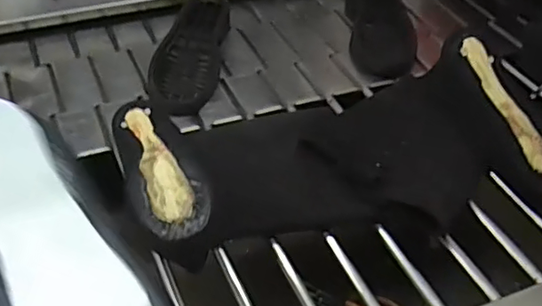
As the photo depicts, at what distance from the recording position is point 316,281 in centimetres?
82.3

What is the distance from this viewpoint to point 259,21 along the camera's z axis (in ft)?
3.364

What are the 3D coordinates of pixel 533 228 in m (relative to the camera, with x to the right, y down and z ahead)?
(0.321, 0.093, 0.734)

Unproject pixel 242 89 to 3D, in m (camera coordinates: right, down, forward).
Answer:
(-0.044, -0.094, 0.870)

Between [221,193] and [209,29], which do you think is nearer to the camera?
[221,193]

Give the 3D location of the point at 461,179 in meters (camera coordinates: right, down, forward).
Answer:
(0.230, 0.033, 0.723)

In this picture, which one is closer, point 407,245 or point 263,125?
point 407,245

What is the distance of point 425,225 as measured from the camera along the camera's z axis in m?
0.667

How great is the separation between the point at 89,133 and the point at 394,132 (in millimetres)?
402

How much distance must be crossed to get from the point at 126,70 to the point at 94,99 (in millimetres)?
79

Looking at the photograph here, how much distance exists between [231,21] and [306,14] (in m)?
0.143

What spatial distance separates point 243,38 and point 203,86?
5.78 inches

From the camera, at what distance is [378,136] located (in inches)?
28.95

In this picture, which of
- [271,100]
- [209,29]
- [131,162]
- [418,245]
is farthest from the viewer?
[209,29]

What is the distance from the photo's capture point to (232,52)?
0.932 metres

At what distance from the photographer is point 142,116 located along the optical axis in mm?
666

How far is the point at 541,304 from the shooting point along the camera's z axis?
608 mm

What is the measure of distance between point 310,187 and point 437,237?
15.6cm

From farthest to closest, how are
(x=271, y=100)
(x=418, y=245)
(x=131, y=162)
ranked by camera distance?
(x=271, y=100)
(x=418, y=245)
(x=131, y=162)

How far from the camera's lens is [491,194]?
76.9 cm

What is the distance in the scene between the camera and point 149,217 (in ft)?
1.734

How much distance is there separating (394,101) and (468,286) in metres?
0.275

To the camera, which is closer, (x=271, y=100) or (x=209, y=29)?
(x=271, y=100)
